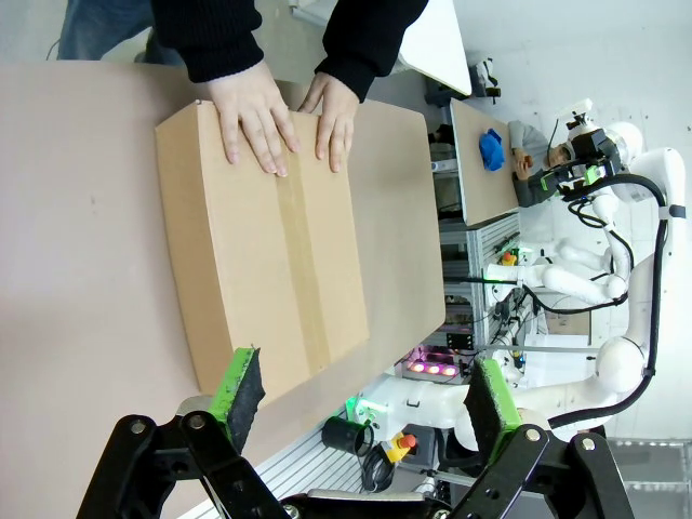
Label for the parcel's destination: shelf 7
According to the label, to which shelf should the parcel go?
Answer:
The parcel should go to shelf 7.
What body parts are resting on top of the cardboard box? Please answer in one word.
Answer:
Hands
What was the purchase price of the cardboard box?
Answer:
The purchase price of the box cannot be determined from the photo.
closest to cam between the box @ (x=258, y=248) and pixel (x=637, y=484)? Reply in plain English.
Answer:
The box @ (x=258, y=248), by the look of it.
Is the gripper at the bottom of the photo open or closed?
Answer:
The gripper is open.
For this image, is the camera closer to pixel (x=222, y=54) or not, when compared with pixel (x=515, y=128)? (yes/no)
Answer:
yes
